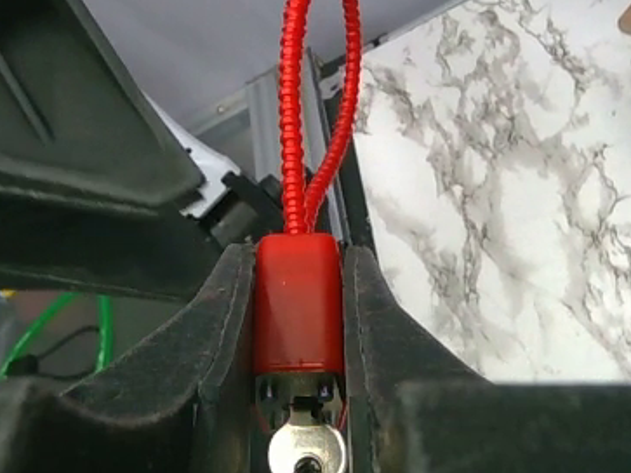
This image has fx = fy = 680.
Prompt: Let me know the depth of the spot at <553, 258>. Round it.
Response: roughly 21 in

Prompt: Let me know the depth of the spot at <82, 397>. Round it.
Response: roughly 3 in

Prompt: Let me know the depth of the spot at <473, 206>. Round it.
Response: roughly 24 in

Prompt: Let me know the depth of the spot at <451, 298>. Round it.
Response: roughly 23 in

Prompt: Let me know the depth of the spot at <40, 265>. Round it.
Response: roughly 7 in

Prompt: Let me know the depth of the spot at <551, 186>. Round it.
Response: roughly 22 in

